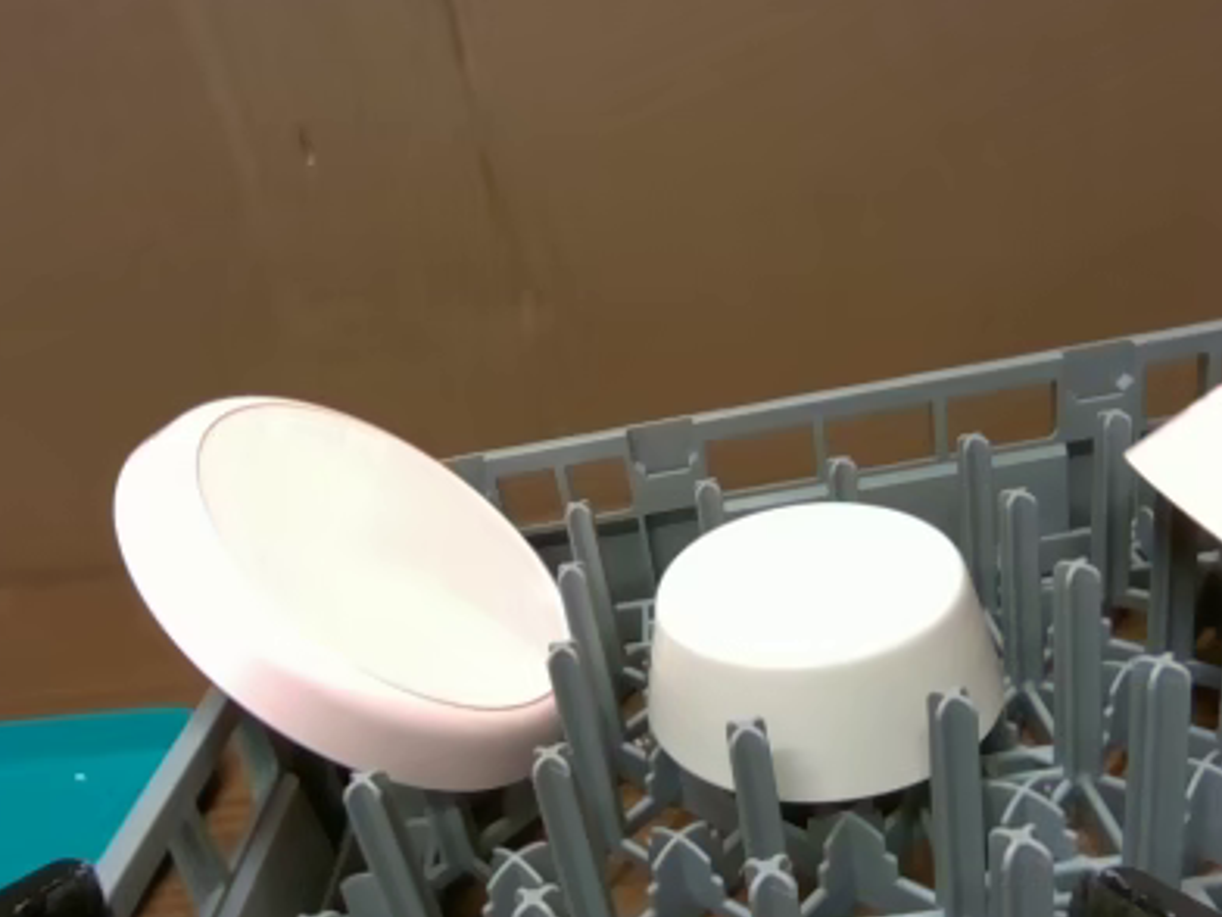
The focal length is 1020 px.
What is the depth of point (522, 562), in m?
0.411
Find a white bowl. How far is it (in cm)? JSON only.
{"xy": [818, 609], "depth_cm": 30.9}
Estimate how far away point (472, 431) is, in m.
0.630
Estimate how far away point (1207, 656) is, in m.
0.369
